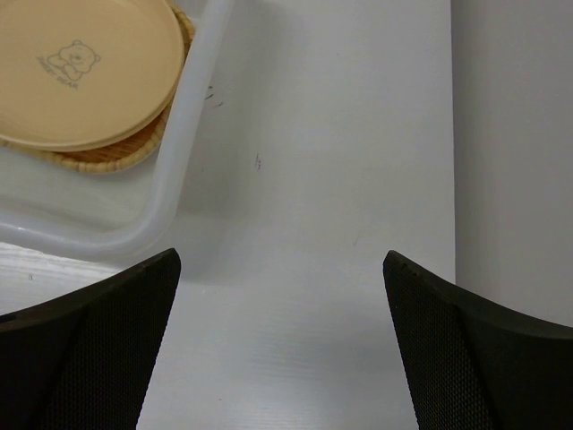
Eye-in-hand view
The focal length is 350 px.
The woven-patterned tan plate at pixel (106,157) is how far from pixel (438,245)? 348 mm
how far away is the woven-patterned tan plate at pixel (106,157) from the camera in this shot 310 mm
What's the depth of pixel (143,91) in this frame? 312 mm
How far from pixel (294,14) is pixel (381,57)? 118 mm
